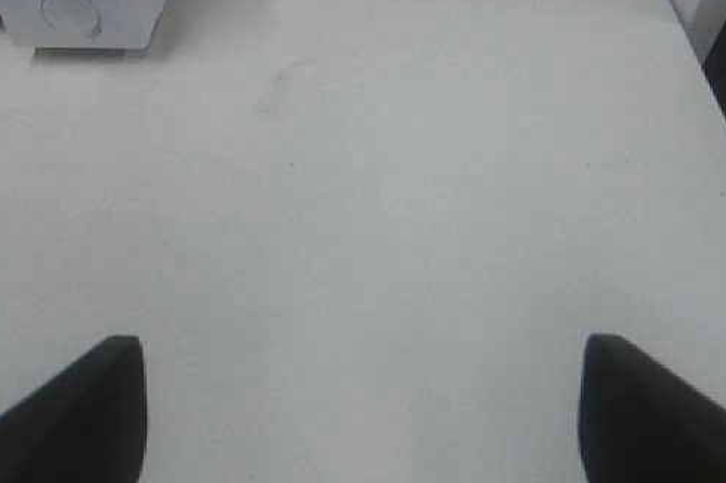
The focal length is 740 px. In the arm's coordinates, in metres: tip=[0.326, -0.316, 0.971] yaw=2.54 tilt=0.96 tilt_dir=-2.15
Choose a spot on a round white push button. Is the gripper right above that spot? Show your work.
Round white push button: pixel (68, 11)
Spot straight below the gripper: below the picture
Error right in the picture ≈ -0.191 m
Error up in the picture ≈ 0.332 m
Picture right, in the arm's axes = (cos(yaw), sin(yaw)) = (cos(2.54), sin(2.54)) = (-0.824, 0.566)
Picture up, in the arm's axes = (-sin(yaw), cos(yaw)) = (-0.566, -0.824)
Move = error right * picture right + error up * picture up = -0.191 * (-0.824, 0.566) + 0.332 * (-0.566, -0.824) = (-0.031, -0.382) m
Target = tip + move = (0.326, -0.316) + (-0.031, -0.382) = (0.295, -0.698) m
Length of the move = sqrt((-0.031)^2 + (-0.382)^2) = 0.383 m
Lined up (within 0.02 m)? 0.383 >= 0.02, so no
